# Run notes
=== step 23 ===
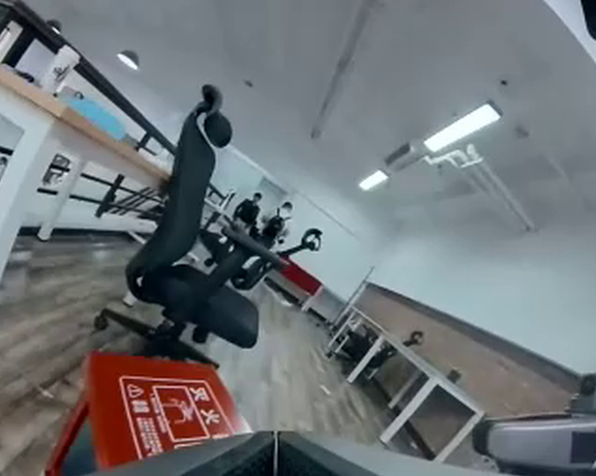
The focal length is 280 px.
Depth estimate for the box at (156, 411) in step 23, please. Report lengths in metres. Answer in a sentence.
From where the picture was taken, the box at (156, 411) in step 23 is about 0.25 m away.
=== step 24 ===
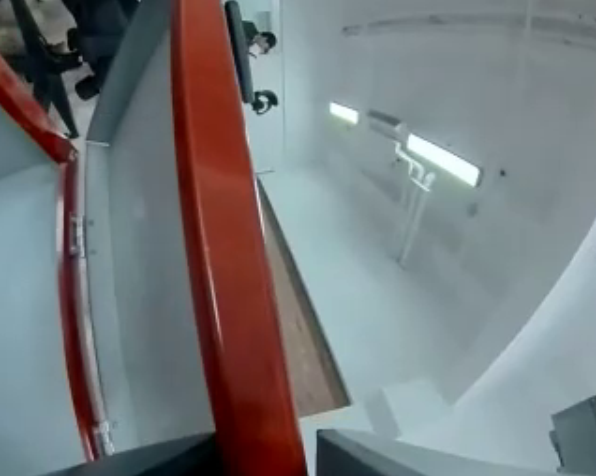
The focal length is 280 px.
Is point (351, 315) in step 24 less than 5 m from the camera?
Yes
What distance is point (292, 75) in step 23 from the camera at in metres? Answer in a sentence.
Seen from the camera, point (292, 75) in step 23 lies at a depth of 4.94 m.
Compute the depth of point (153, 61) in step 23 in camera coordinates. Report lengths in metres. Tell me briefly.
The depth of point (153, 61) in step 23 is 5.28 m.
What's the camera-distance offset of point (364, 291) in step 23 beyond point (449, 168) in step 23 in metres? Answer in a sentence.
Compared with point (449, 168) in step 23, point (364, 291) in step 23 is farther from the lens by 2.60 m.
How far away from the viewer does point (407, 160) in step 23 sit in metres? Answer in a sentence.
From where the picture was taken, point (407, 160) in step 23 is about 3.95 m away.
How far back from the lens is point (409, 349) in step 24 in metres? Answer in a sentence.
From the lens, point (409, 349) in step 24 is about 2.71 m away.
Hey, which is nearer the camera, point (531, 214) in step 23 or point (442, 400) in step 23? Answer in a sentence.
Depth-wise, of point (531, 214) in step 23 and point (442, 400) in step 23, the nearer is point (442, 400) in step 23.
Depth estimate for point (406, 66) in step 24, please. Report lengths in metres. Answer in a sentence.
The distance between the lens and point (406, 66) in step 24 is 4.07 m.
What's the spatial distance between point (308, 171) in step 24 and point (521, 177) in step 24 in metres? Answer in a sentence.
Measured in 3D, the distance from point (308, 171) in step 24 to point (521, 177) in step 24 is 4.44 m.
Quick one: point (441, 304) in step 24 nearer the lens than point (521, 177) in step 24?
No
